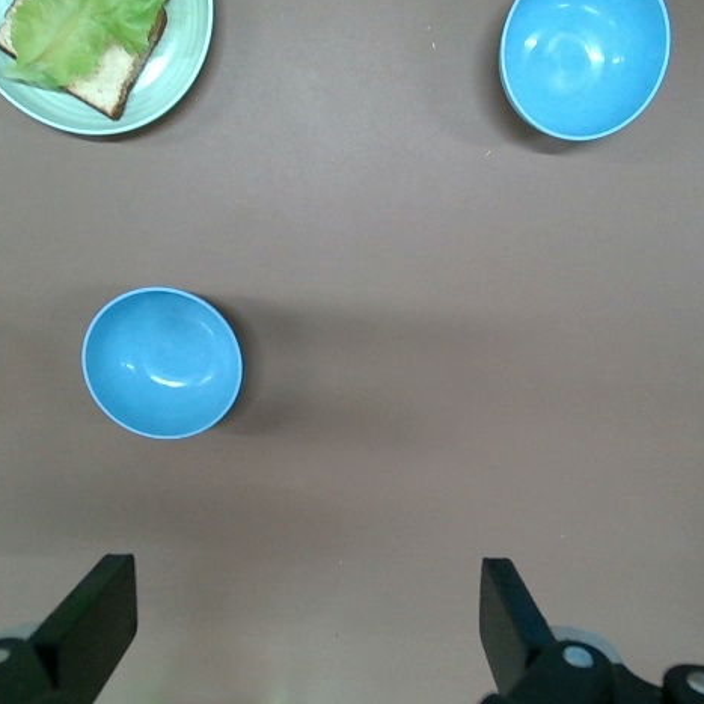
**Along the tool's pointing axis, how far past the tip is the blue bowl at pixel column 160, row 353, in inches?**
14.9 inches.

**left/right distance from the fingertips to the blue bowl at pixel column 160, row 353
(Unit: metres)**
Left by 0.164 metres.

